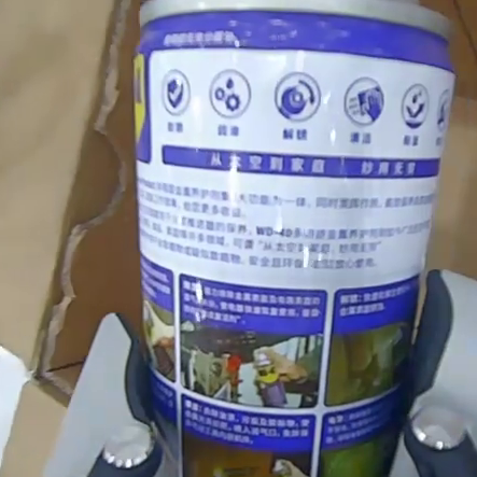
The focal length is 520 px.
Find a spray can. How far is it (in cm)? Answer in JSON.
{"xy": [295, 79], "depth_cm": 8.0}
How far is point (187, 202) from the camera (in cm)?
9.1
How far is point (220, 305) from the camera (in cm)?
9.4
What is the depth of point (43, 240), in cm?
26.9
